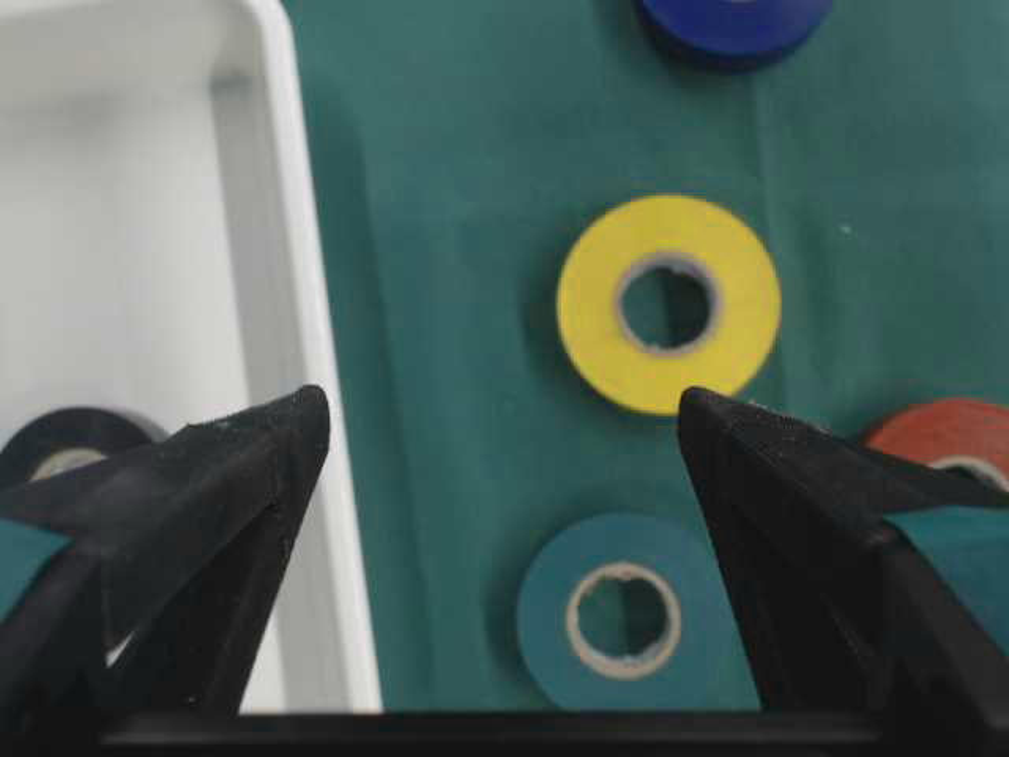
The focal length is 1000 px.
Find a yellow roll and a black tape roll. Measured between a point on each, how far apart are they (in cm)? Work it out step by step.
Yellow roll: at (685, 235), depth ≈ 34.2 cm
Black tape roll: at (65, 440), depth ≈ 34.5 cm
Offset across the image ≈ 22.4 cm
Depth offset = 34.5 − 34.2 = 0.3 cm
Straight-line distance = √(offset across the image² + depth offset²) = √(22.4² + 0.3²) = 22.4 cm
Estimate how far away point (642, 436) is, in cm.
35.5
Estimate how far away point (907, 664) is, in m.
0.091
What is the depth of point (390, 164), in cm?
36.9
